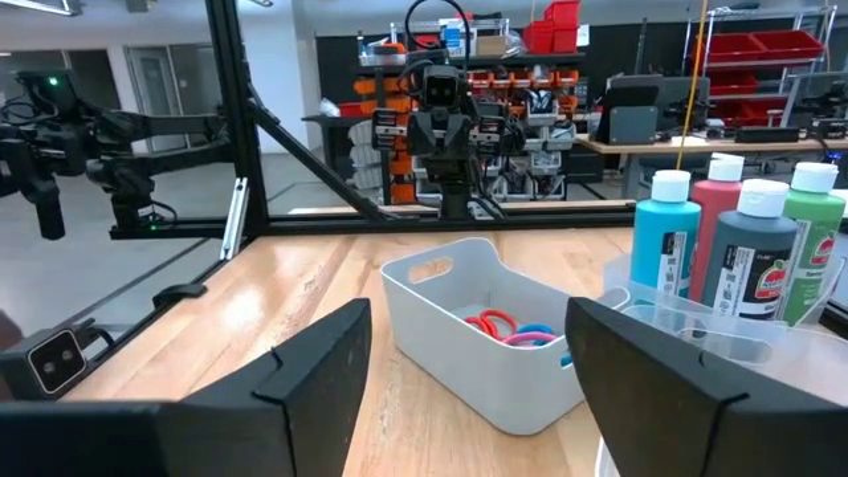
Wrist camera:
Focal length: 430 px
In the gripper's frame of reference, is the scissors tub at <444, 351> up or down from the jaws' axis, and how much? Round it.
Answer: down: 15 cm
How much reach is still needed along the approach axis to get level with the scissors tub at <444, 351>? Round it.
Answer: 20 cm
